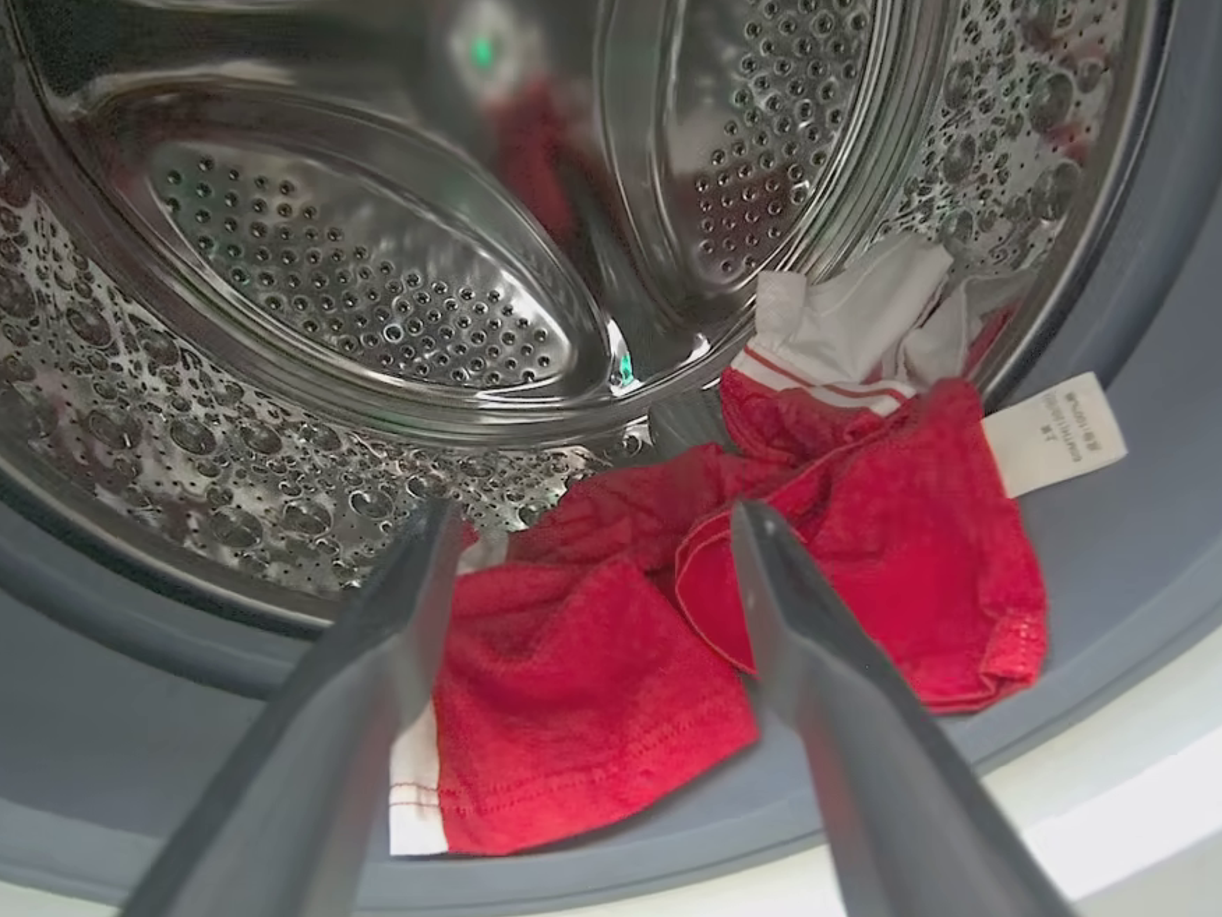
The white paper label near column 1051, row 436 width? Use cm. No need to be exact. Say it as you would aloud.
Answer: Three centimetres.
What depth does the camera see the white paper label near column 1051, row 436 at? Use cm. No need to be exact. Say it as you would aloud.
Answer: Eighteen centimetres.
